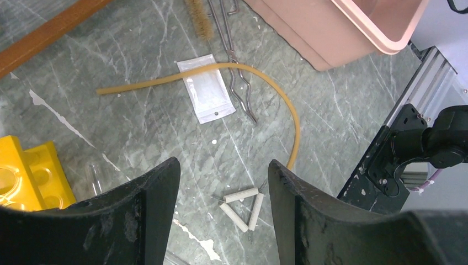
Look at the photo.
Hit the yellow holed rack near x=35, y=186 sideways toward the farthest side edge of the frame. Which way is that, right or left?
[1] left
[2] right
2
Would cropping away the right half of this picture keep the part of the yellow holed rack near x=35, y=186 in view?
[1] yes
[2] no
1
